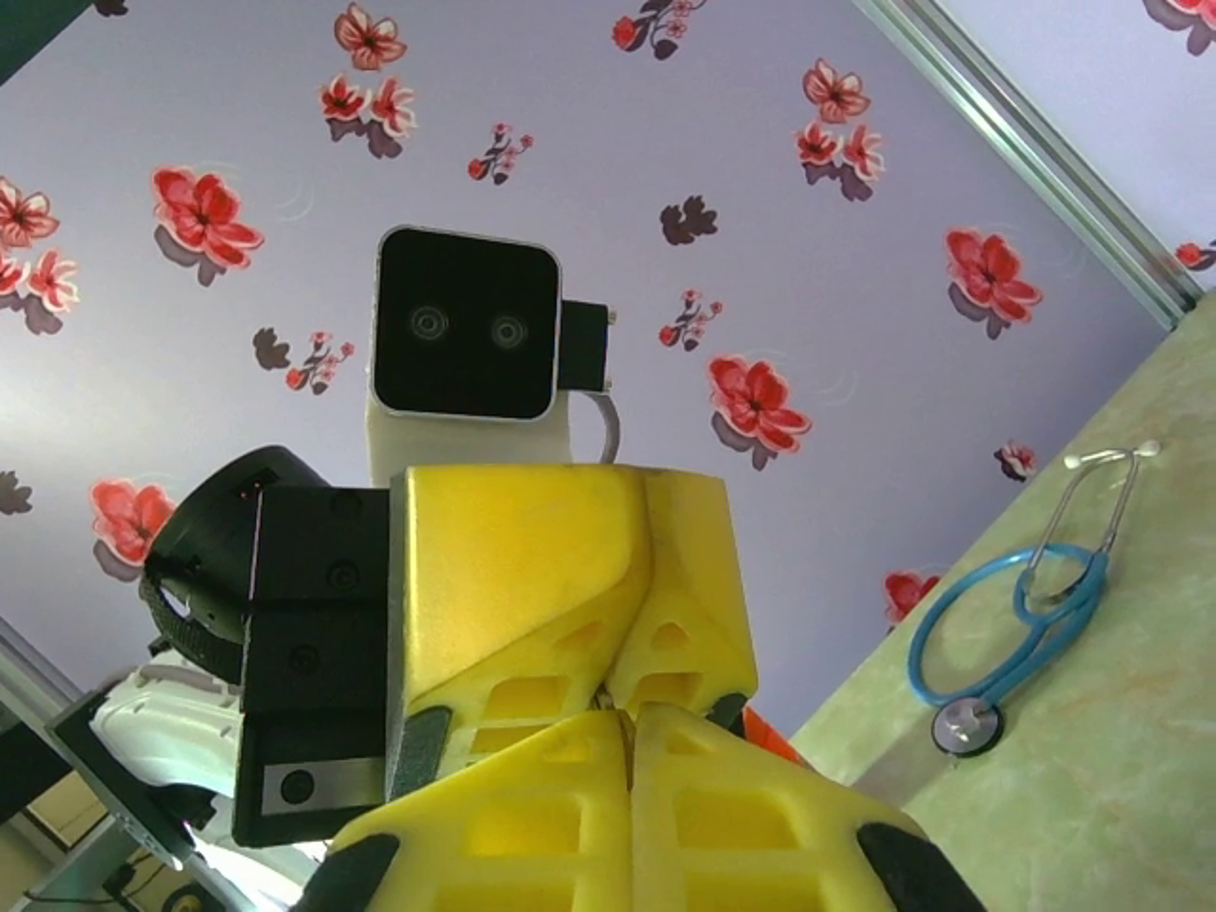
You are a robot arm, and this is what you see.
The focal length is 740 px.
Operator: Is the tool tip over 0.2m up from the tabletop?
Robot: Yes
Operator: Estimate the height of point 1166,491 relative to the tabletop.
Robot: 0.000m
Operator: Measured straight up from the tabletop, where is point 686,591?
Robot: 0.295m
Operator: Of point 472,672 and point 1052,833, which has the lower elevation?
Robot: Point 1052,833
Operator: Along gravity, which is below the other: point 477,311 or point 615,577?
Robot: Point 615,577
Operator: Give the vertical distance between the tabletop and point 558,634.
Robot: 0.302m
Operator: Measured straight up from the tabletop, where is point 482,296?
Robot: 0.355m
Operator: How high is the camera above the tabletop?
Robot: 0.315m
